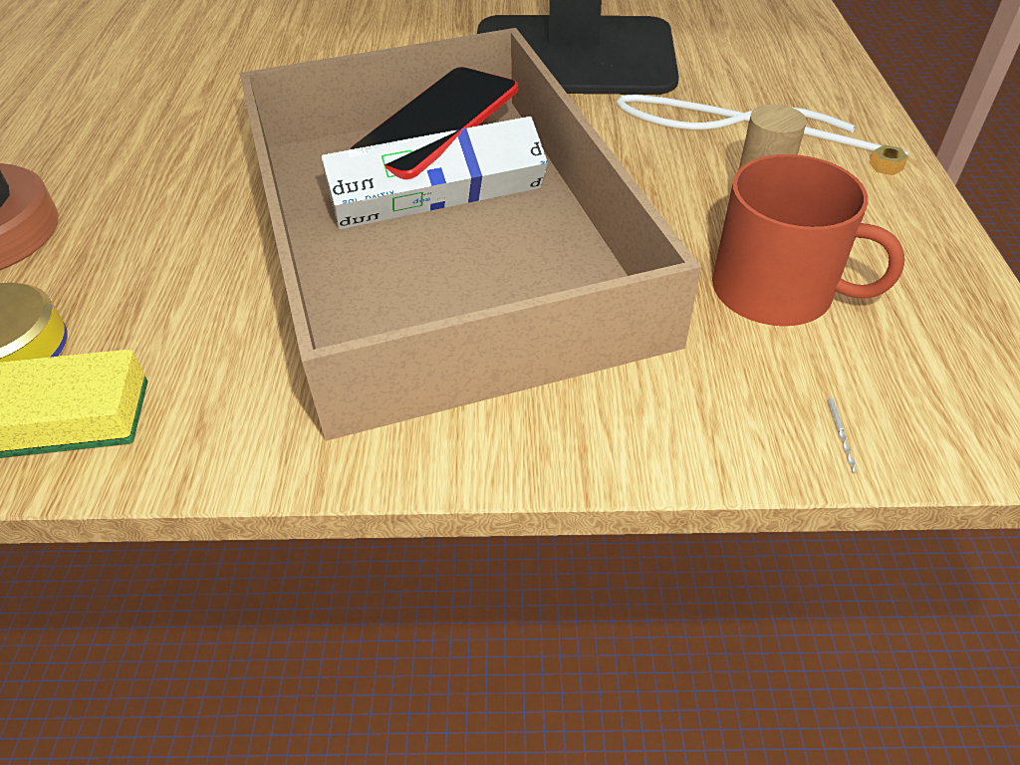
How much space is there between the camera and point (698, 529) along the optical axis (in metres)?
0.507

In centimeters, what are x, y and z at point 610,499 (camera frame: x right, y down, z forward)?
(6.1, 7.2, 49.5)

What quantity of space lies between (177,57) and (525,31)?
392 millimetres

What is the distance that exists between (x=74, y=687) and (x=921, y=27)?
10.556 feet

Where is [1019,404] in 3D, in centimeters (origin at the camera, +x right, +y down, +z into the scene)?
(34.0, 1.5, 54.1)

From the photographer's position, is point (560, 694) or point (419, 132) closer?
point (419, 132)

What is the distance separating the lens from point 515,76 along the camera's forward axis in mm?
786

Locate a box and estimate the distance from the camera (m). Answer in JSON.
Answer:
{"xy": [443, 181], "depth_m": 0.663}

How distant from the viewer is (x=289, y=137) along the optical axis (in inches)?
30.34

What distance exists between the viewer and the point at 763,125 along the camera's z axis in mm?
618

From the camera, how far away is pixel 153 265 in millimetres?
657

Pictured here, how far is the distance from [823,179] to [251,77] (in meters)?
0.492

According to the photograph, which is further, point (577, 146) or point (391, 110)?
point (391, 110)

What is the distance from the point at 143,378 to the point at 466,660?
36.10 inches

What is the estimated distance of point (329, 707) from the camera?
1.286 m

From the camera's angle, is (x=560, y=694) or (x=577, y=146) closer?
(x=577, y=146)

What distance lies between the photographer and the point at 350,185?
65.1 centimetres

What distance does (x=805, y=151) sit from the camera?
29.70 inches
